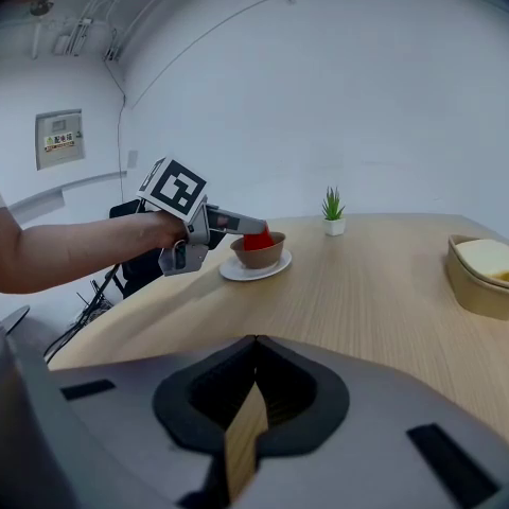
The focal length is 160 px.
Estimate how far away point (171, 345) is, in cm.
17.5
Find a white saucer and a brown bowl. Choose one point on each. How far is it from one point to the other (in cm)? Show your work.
White saucer: at (231, 269), depth ≈ 33.3 cm
Brown bowl: at (264, 258), depth ≈ 29.8 cm
Gap across the image ≈ 7.2 cm
Depth gap = 33.3 - 29.8 = 3.5 cm
Total distance = √(gap across the image² + depth gap²) = √(7.2² + 3.5²) = 8.0 cm
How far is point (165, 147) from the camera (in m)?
1.024
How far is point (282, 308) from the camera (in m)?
0.210
